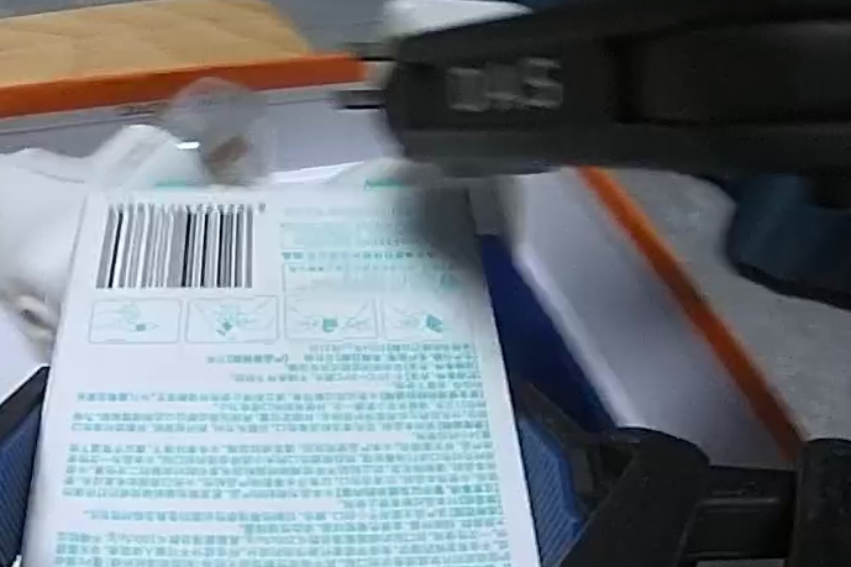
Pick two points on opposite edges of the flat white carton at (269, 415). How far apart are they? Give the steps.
Physical size ≈ 6.0 cm
Edge pixels: (42, 419), (514, 411)
Apparent size = √((514 − 42)² + (419 − 411)²) = 472 px
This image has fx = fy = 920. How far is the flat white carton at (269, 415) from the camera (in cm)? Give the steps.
Depth = focal length × physical size ÷ apparent size = 920 × 6.0 ÷ 472 = 11.7 cm
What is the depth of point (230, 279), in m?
0.126
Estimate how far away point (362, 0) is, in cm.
126.5
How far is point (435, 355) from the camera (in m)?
0.119
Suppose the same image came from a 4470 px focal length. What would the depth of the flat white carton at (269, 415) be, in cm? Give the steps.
Depth = focal length × physical size ÷ apparent size = 4470 × 6.0 ÷ 472 = 56.8 cm
